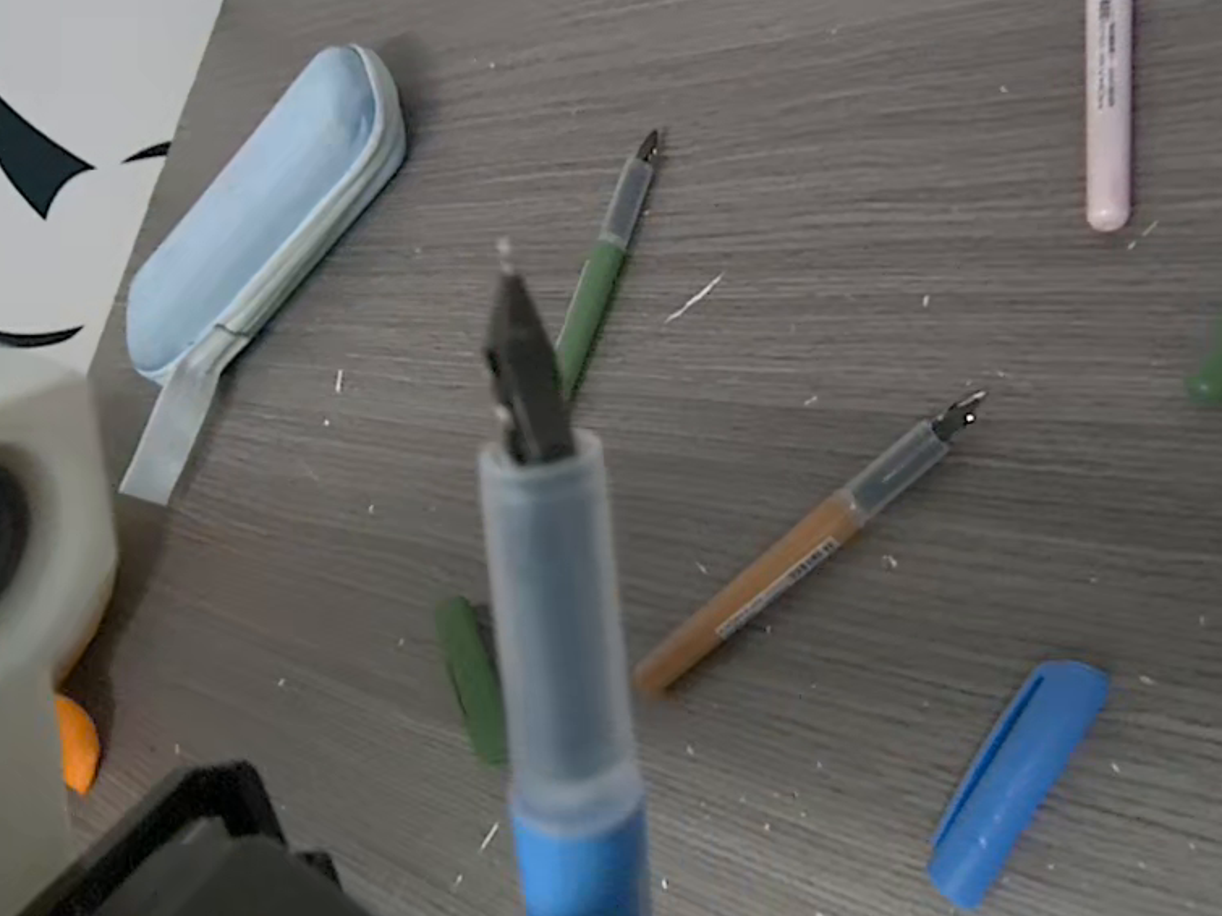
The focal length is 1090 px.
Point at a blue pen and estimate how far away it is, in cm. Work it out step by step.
Pixel: (577, 790)
Endpoints: (509, 769), (636, 758)
Span in the image = √((636 - 509)² + (769 - 758)²) = 127 px
Physical span ≈ 1.0 cm
Distance from the camera = focal length × physical span / span in the image = 1090 × 1.0 / 127 = 8.6 cm
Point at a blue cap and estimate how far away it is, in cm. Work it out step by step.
Pixel: (1041, 730)
Endpoints: (941, 890), (1081, 664)
Span in the image = √((1081 - 941)² + (890 - 664)²) = 266 px
Physical span ≈ 5.8 cm
Distance from the camera = focal length × physical span / span in the image = 1090 × 5.8 / 266 = 23.8 cm
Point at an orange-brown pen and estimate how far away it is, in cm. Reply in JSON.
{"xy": [921, 447], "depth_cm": 29.0}
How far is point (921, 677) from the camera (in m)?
0.278
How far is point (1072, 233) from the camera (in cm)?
29.1
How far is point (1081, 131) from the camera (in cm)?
29.8
